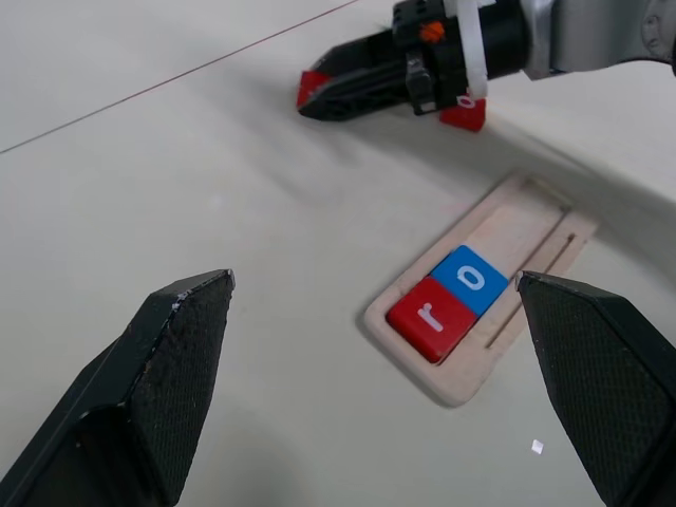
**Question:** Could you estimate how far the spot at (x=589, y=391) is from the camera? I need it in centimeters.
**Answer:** 7.4 cm

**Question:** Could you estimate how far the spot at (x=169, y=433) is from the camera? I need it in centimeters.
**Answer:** 6.8 cm

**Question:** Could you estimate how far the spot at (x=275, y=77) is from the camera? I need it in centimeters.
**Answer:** 26.9 cm

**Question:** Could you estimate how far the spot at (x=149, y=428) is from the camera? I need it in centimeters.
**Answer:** 6.2 cm

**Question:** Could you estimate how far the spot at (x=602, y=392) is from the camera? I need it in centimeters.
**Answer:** 7.1 cm

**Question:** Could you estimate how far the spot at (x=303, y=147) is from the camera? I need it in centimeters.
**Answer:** 24.0 cm

